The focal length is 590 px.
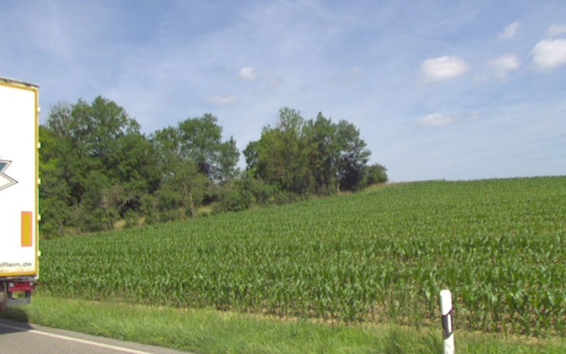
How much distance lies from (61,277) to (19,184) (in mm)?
1414

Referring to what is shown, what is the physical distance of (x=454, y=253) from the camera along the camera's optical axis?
17.4m

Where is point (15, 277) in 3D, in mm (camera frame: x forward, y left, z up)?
(7716, 3563, -1299)

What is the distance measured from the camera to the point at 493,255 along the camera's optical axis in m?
16.8

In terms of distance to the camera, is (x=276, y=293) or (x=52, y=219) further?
(x=276, y=293)

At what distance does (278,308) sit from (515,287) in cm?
476

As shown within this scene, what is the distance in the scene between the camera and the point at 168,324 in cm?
1071

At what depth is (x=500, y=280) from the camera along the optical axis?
445 inches

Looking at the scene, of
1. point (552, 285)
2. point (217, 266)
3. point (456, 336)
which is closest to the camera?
point (456, 336)

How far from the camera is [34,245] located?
7.96m

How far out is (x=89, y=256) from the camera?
8761 millimetres

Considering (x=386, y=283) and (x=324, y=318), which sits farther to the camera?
(x=386, y=283)

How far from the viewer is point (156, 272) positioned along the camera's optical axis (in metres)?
18.8

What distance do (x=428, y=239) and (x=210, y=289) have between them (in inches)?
436

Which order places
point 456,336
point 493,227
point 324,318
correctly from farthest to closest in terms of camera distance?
1. point 493,227
2. point 324,318
3. point 456,336

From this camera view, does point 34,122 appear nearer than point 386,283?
Yes

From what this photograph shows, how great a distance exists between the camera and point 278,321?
1161 centimetres

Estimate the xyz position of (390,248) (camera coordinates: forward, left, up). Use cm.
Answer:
(2120, -385, -251)

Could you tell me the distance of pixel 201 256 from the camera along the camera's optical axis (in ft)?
84.0

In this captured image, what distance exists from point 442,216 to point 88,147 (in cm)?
3032

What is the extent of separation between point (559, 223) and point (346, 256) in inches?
375

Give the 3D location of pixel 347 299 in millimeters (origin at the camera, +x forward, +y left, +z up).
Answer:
(11172, -1219, -2281)

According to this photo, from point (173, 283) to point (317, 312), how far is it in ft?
14.7
